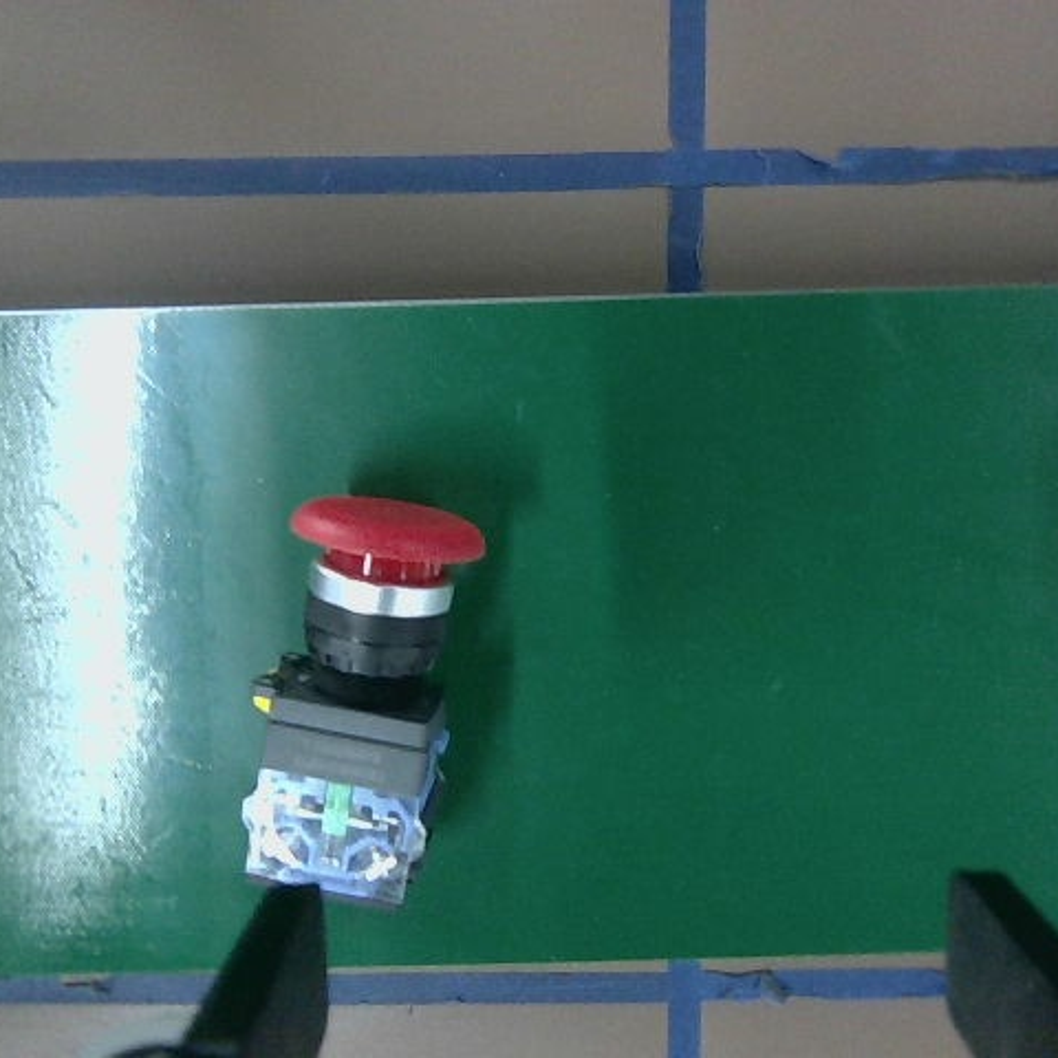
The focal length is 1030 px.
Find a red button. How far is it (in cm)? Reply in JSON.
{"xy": [384, 541], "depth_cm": 20.4}
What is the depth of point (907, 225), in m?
0.28
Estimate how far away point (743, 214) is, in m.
0.28
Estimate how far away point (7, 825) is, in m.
0.23
